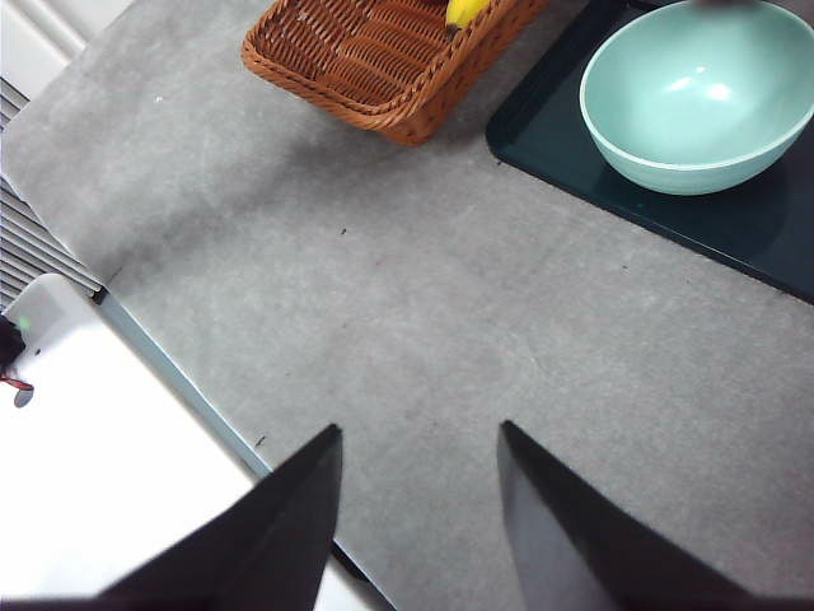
Query: Am I closer to the dark green tray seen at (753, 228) or to the teal bowl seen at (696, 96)?
Result: the dark green tray
